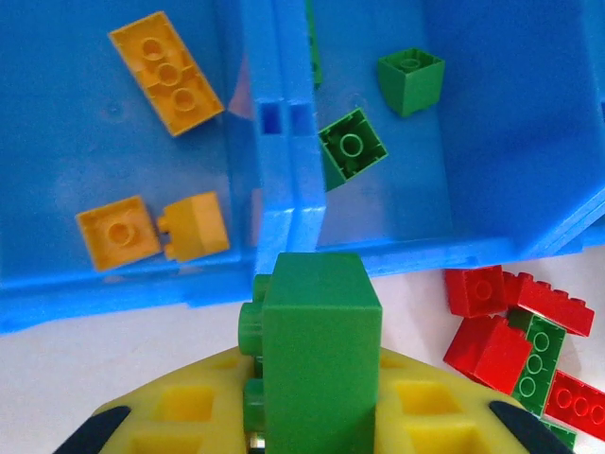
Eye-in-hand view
Compute the depth difference, point column 427, row 231 minus the tray wall at column 142, row 283.

0.094 m.

Does the camera see point column 211, row 263 at a greater distance than point column 294, row 396? Yes or no?

Yes.

Compute the norm of the vector from the tray wall at column 142, row 283 to the green brick at column 317, row 350.

0.125 m.

is the green brick at column 317, row 350 more distant from the lens than point column 252, row 182
Yes or no?

No.

Find the distance between point column 8, row 233 and the camera.

0.197 m.

Which is farther from the spot the photo was taken from, point column 542, row 304 or point column 288, row 370?

Point column 542, row 304.

How far is it from point column 294, row 396 over to point column 542, row 304?

0.242 m.

